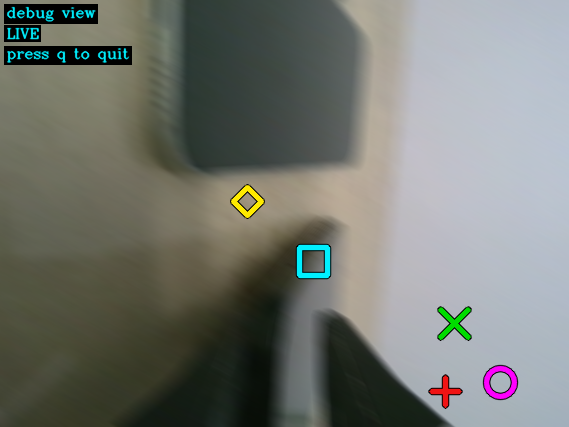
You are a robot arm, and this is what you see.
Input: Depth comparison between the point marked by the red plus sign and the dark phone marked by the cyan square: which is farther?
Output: point marked by the red plus sign
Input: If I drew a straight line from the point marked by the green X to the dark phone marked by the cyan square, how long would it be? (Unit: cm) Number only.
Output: 40.7
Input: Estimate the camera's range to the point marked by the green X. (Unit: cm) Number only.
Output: 45.0
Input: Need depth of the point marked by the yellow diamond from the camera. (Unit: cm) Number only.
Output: 11.9
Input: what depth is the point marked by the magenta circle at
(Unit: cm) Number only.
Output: 44.2
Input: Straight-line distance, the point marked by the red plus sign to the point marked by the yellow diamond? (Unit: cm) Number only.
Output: 49.7
